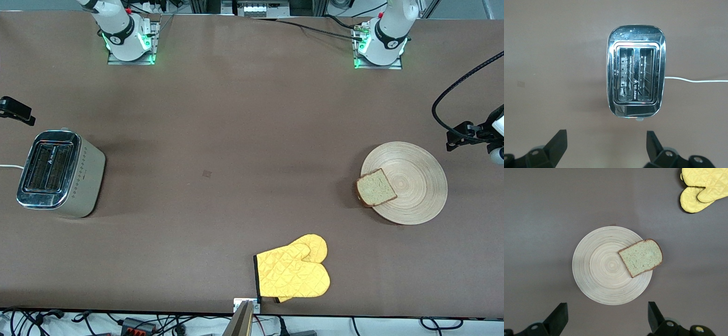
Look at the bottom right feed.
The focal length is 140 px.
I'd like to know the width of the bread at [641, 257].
Maybe 14 cm.

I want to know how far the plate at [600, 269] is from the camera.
It's roughly 53 cm from the lens.

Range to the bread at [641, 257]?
Depth: 49 cm.

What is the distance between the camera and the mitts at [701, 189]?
The camera is 49 cm from the mitts at [701, 189].

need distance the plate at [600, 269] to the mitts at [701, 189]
Roughly 48 cm in a straight line.

